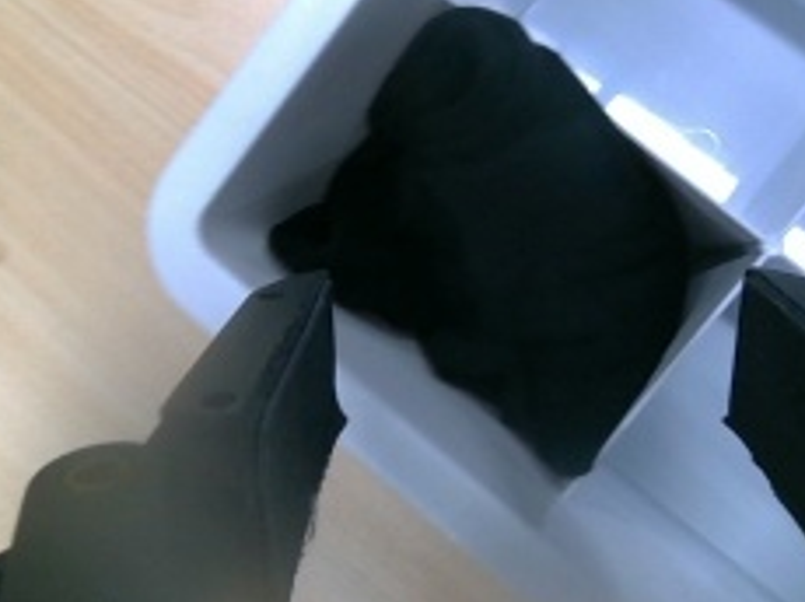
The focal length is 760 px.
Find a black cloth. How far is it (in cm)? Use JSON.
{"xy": [491, 232], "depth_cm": 13.8}
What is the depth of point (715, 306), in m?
0.13
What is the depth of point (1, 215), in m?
0.21
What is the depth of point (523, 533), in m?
0.11
